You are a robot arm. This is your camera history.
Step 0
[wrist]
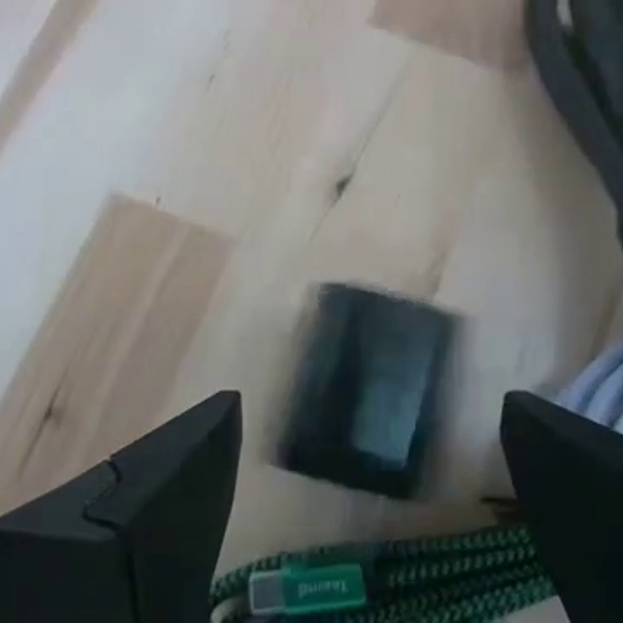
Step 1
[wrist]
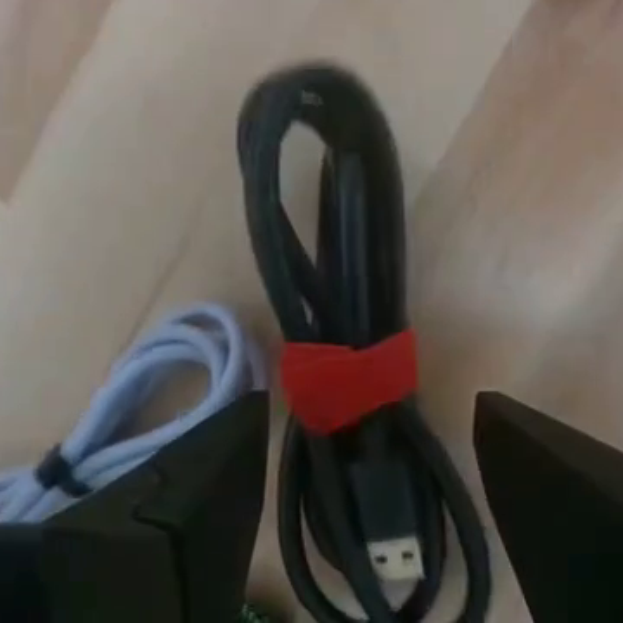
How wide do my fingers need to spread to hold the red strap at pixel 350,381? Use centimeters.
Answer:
1.7 cm
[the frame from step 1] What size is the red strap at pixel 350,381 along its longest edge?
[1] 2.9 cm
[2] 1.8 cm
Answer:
1
